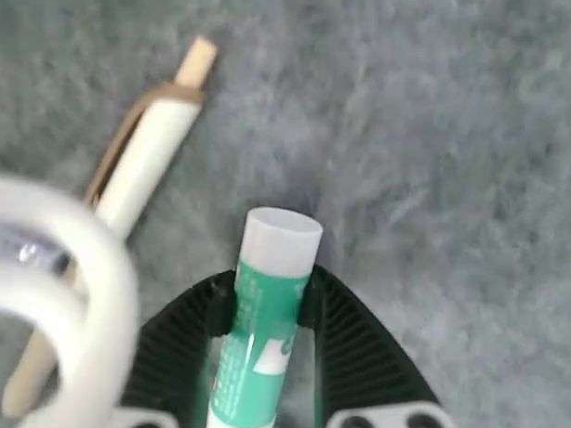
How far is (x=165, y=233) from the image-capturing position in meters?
0.123

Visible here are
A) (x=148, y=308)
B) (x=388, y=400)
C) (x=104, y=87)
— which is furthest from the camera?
(x=148, y=308)

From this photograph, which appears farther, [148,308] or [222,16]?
[148,308]

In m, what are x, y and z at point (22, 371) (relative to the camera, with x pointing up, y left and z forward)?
(-0.050, 0.083, 0.134)

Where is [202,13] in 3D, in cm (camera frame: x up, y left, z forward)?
(4.7, 1.9, 9.9)

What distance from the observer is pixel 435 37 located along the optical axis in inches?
3.90

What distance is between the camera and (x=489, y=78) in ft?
0.336

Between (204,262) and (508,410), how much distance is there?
12.0cm

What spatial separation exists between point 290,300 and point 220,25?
7.2 cm

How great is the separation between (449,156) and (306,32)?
0.160 feet

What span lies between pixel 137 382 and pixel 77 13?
85mm

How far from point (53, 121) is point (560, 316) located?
0.159 m

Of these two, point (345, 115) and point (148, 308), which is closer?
point (345, 115)

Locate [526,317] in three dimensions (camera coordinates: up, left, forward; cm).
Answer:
(-3.3, -7.6, 13.2)

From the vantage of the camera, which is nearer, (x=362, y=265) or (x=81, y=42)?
(x=81, y=42)

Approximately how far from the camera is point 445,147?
0.110m

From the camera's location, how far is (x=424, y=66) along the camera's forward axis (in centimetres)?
10.2

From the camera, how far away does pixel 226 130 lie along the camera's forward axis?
0.110 m

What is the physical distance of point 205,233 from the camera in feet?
0.402

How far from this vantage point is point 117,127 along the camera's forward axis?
0.110 metres

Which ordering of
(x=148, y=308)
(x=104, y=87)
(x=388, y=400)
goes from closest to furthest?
(x=388, y=400) < (x=104, y=87) < (x=148, y=308)

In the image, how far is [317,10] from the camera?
97 millimetres
